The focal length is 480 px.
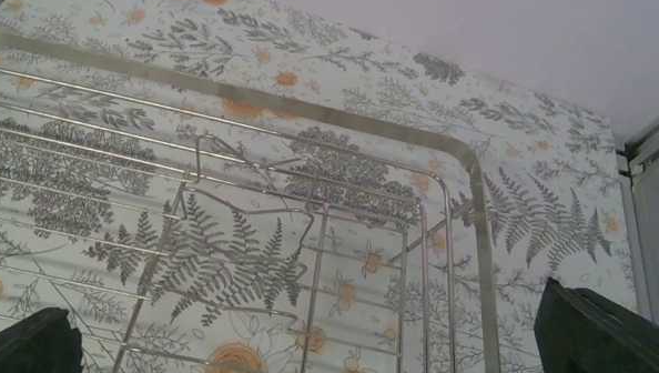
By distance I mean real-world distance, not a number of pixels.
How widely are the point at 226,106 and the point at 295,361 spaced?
231 millimetres

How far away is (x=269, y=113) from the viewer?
1.437 feet

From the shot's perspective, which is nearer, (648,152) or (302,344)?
(302,344)

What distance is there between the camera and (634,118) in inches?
21.16

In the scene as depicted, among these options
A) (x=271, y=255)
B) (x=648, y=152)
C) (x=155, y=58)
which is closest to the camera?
(x=271, y=255)

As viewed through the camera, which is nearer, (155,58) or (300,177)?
(300,177)

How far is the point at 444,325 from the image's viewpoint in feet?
1.195

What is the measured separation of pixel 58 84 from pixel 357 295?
0.314 metres

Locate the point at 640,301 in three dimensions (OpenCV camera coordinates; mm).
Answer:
(260, 96, 421)

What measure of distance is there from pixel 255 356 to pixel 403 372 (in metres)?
0.102

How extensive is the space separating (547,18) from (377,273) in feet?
1.003

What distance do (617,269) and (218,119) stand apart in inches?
14.62

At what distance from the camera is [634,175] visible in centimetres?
53.2

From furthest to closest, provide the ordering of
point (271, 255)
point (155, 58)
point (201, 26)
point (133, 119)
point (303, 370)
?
1. point (201, 26)
2. point (155, 58)
3. point (133, 119)
4. point (271, 255)
5. point (303, 370)

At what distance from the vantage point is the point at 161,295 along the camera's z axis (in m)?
0.326

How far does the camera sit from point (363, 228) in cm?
39.4

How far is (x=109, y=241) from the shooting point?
33.8 cm

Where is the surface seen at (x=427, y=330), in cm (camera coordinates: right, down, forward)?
(7.0, 10.3, 35.2)

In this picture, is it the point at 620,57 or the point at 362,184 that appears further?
the point at 620,57

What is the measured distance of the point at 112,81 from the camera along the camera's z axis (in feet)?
1.370

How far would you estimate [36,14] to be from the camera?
441 mm

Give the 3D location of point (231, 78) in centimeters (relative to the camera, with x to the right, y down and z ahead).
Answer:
(-9.6, -10.5, 45.2)

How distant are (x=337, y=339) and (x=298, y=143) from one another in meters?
0.172
